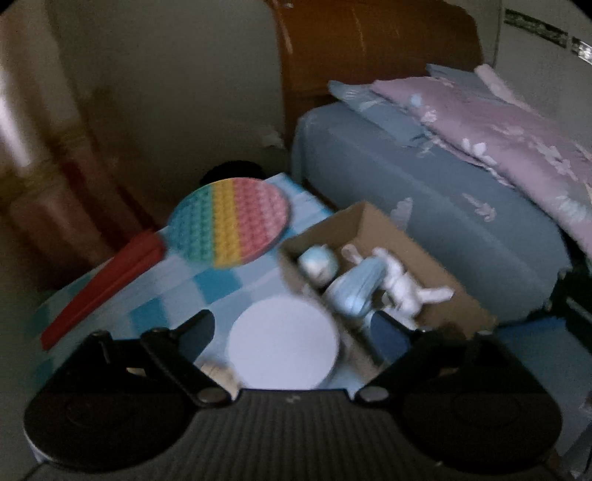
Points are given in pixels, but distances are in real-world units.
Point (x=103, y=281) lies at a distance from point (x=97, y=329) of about 0.073 meters.
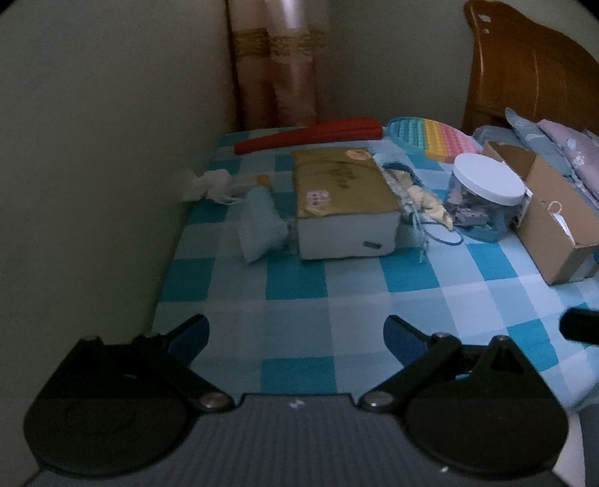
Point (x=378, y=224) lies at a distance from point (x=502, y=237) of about 0.183 meters.
